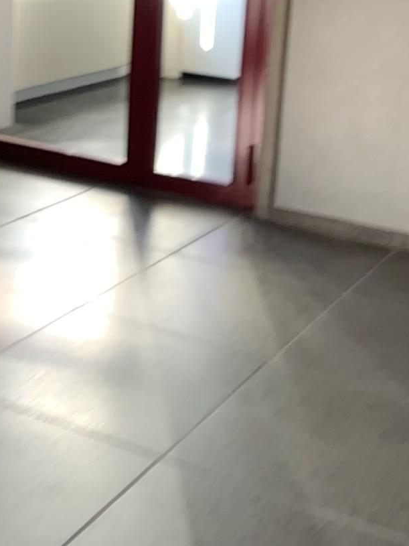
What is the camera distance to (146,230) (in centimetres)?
444

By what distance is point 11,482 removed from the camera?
2.60m

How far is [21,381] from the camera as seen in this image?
3.08 meters

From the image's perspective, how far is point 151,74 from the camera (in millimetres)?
4774

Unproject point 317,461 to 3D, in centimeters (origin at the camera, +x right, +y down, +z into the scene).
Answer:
(28, 47, 280)

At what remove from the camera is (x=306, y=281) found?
4.03m

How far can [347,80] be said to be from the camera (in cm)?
434

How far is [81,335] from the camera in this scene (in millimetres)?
3411

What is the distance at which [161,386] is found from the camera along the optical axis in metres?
3.13

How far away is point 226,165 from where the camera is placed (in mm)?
4876
